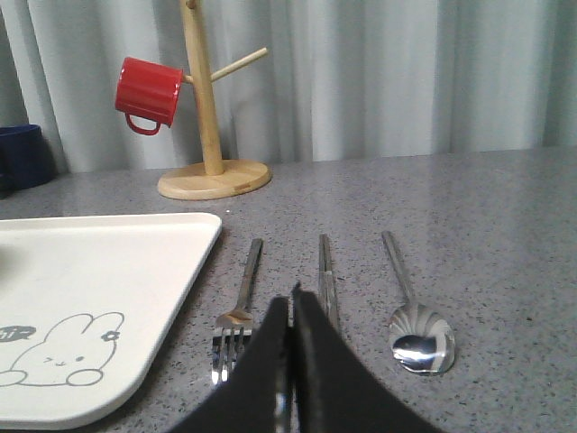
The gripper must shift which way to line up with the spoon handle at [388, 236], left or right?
right
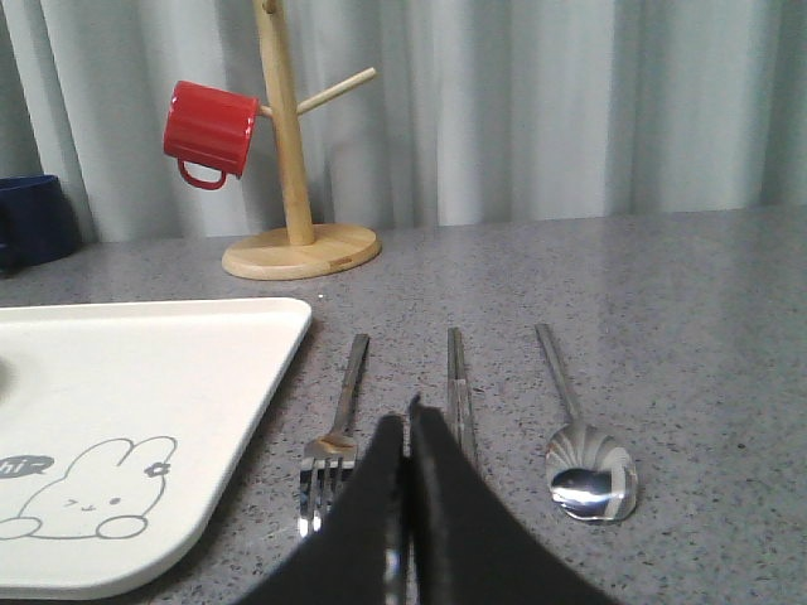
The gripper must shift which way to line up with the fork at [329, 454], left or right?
left
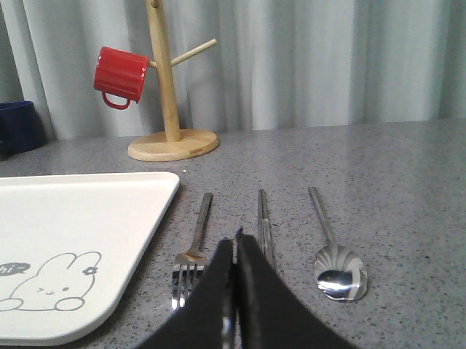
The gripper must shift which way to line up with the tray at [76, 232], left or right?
left
